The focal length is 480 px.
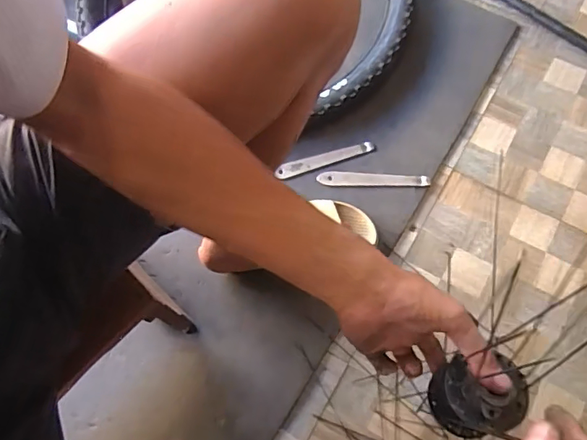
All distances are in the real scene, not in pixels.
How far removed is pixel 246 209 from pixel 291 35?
0.464 ft

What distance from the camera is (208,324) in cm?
79.4

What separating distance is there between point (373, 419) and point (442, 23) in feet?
2.57

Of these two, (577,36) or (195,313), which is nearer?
(195,313)

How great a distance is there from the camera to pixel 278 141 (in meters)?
0.48

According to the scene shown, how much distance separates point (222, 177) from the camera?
1.144 ft

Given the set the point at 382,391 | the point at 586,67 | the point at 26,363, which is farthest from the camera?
the point at 586,67

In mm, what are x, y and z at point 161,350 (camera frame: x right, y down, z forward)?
(-212, 209, 775)

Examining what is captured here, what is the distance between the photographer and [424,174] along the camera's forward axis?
0.89 metres

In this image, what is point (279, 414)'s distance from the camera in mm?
740

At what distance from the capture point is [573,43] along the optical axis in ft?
3.34

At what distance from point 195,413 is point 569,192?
0.75 m

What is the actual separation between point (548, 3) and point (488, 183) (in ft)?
1.56

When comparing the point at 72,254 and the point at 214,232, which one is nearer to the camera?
the point at 214,232

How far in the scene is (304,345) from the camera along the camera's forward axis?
78.4 cm

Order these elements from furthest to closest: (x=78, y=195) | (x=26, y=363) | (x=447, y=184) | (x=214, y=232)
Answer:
(x=447, y=184)
(x=78, y=195)
(x=26, y=363)
(x=214, y=232)

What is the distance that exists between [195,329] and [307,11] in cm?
56.7

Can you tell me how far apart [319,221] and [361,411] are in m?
0.48

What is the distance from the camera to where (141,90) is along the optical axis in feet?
1.08

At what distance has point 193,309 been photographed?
0.80 meters

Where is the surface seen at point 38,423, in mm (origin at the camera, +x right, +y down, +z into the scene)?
(-228, 182, 429)

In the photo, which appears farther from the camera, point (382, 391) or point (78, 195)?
point (382, 391)

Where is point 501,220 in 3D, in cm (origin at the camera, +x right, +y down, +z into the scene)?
(36.9, 0.1, 86.7)
